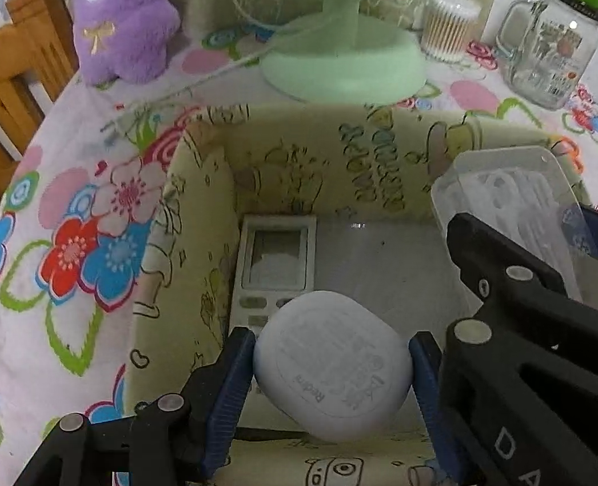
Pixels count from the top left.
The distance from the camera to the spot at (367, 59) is 29.9 cm.
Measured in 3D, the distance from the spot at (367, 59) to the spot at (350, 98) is 5.1 cm.
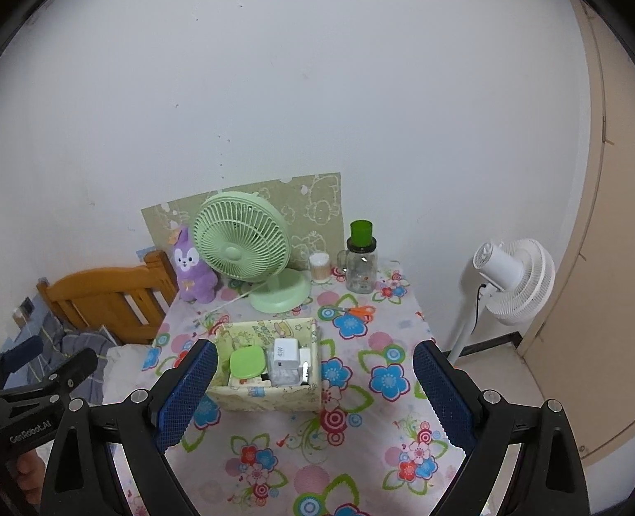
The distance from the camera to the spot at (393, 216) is 70.9 cm.
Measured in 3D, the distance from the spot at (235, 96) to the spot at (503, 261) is 84.5 cm.
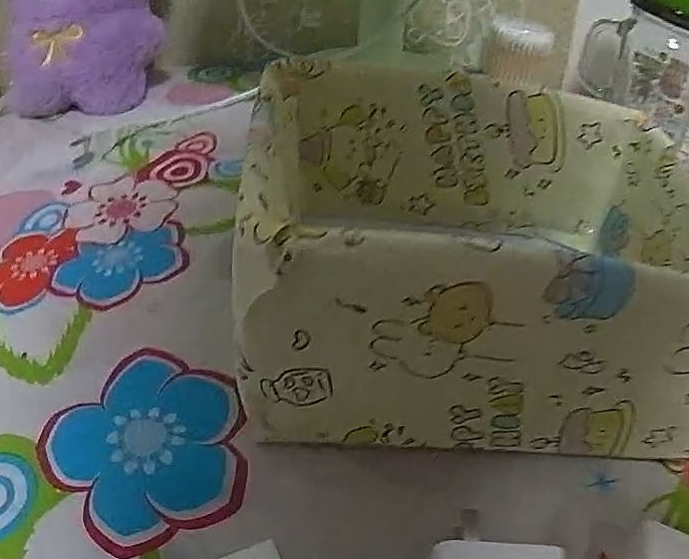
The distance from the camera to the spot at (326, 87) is 28.9 cm.
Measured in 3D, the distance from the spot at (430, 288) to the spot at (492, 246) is 2.1 cm.
